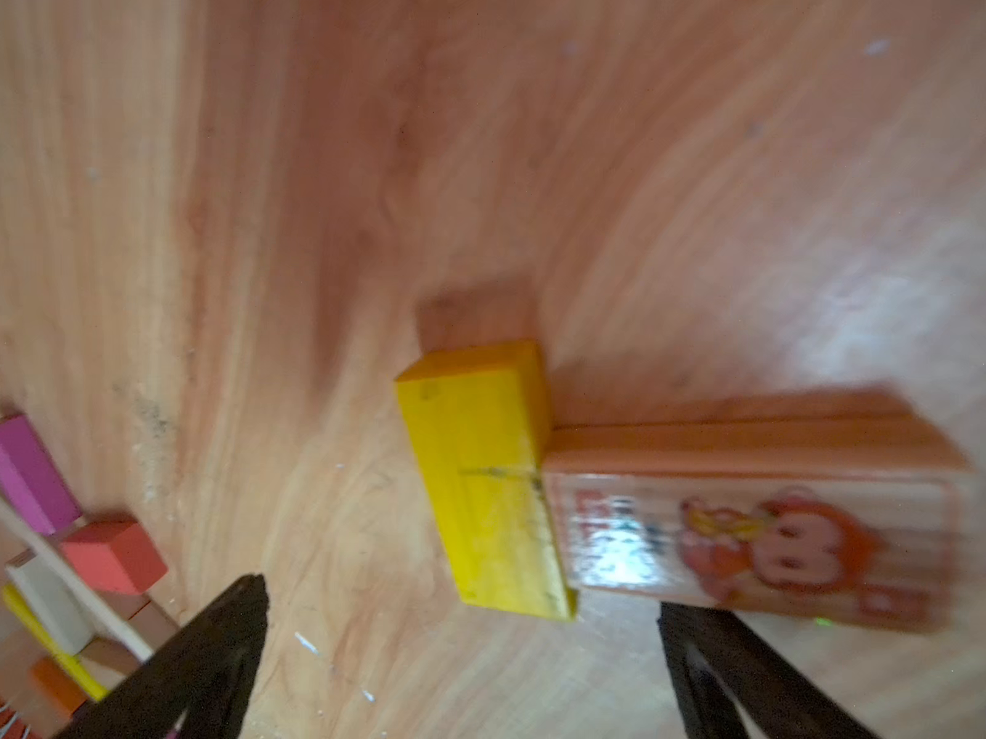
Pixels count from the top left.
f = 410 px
(1) If I pad the canvas so the red block at pixel <109, 550> ends up centred, which side needs the extra padding, right or left?
Solution: Left
(2) Would the yellow block at pixel <474, 406> take up more of the picture if it were relocated to the magenta block at pixel <6, 442>'s position?
Solution: No
(3) If I drag the yellow block at pixel <474, 406> straight toward the red block at pixel <109, 550>, which way does it move in the image, right or left?
Solution: Left
(4) A bar sliding in from the left side of the image would reach which one last, the yellow block at pixel <474, 406> or the magenta block at pixel <6, 442>?
Solution: The yellow block
(5) Which of the red block at pixel <109, 550> or the yellow block at pixel <474, 406> survives longer if the picture is cropped downward from its top?
Solution: The red block
(6) To hold on to the magenta block at pixel <6, 442> for as long as possible while panning, which way should the camera go, left or right?
Solution: Left
